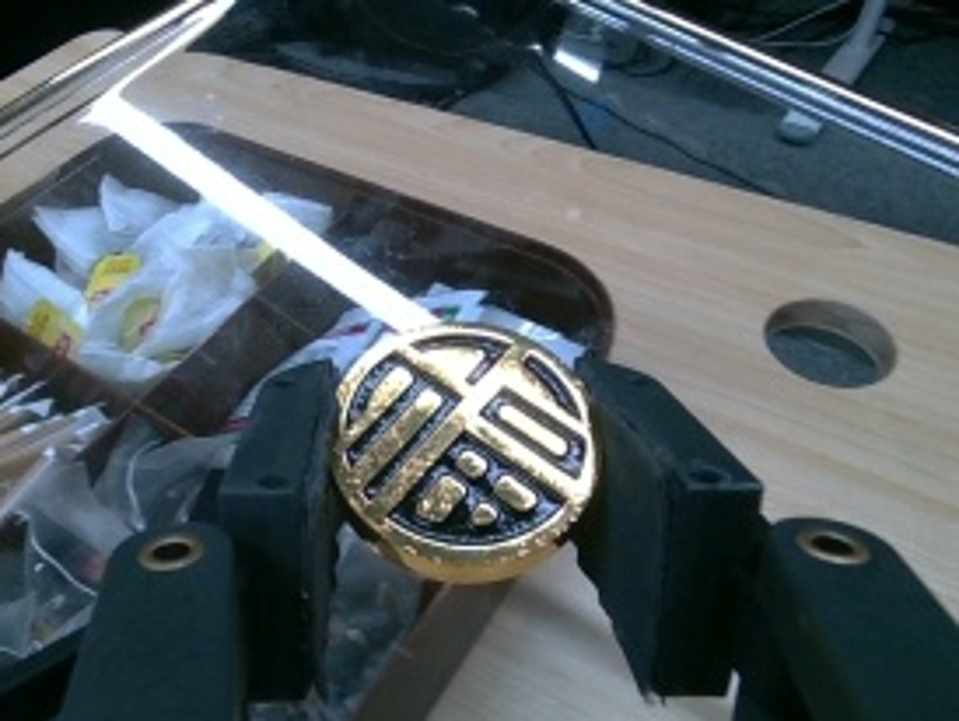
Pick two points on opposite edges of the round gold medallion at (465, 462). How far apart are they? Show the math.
True span ≈ 3.2 cm
Edge pixels: (465, 327), (465, 579)
Span in pixels = 579 - 327 = 252 px
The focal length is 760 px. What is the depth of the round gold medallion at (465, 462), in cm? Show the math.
Depth = focal length × true span / span in pixels = 760 × 3.2 / 252 = 9.7 cm
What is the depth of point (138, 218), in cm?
34.4
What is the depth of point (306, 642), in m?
0.07
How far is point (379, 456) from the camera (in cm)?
9.2
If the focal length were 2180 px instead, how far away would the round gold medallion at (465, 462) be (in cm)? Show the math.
Depth = focal length × true span / span in pixels = 2180 × 3.2 / 252 = 27.7 cm
